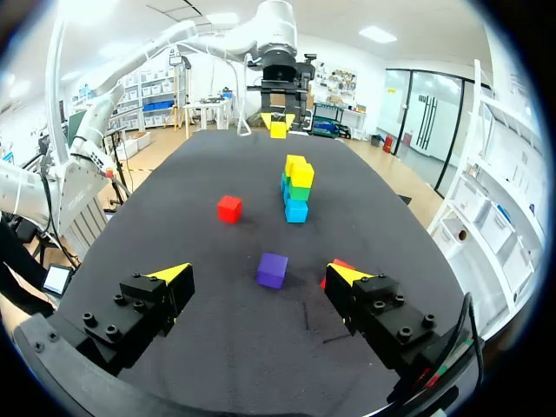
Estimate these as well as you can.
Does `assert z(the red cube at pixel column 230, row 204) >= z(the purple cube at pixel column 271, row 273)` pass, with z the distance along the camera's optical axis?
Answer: yes
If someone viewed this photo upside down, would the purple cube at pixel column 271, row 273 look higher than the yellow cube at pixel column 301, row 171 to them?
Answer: yes
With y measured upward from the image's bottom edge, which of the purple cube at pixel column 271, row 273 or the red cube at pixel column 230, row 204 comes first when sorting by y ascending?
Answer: the purple cube
